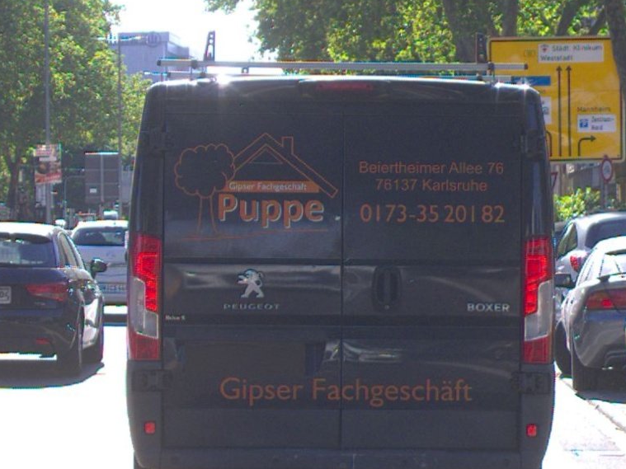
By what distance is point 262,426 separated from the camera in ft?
42.1

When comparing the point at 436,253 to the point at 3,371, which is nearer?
the point at 436,253

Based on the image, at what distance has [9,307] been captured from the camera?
25.7 meters

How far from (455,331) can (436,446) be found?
20.8 inches

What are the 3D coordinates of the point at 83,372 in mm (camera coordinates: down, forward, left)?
(1252, 25939, 2104)

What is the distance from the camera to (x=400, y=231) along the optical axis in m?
12.8

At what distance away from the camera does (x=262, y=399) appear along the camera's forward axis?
12813mm

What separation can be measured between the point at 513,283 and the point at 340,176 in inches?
36.3

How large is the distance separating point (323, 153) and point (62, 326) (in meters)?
13.1

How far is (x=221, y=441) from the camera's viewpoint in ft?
42.1

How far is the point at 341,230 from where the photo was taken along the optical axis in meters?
12.8

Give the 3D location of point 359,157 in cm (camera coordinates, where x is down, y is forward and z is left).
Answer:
(-35, 1285, -21)

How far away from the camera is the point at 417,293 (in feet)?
41.9

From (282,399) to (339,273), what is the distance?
2.05 feet

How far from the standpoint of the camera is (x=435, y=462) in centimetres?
1283

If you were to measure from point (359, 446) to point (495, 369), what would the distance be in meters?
0.71

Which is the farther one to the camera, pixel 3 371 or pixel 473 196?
pixel 3 371

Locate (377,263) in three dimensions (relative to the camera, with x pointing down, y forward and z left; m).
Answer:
(0.13, 12.79, -0.29)

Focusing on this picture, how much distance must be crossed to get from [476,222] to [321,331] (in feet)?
2.84

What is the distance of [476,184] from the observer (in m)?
12.9
